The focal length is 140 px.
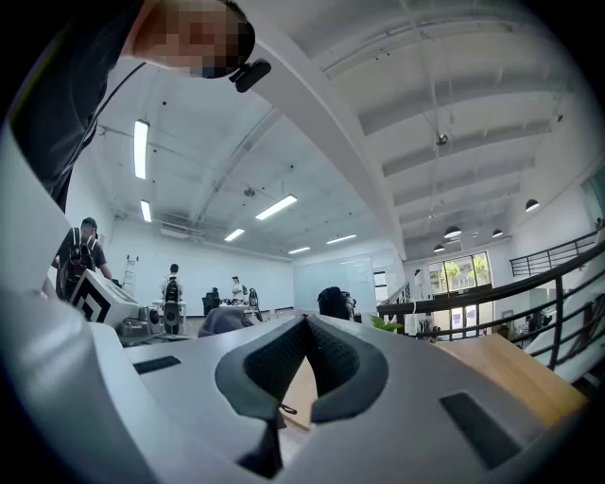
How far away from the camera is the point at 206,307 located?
10.785 ft
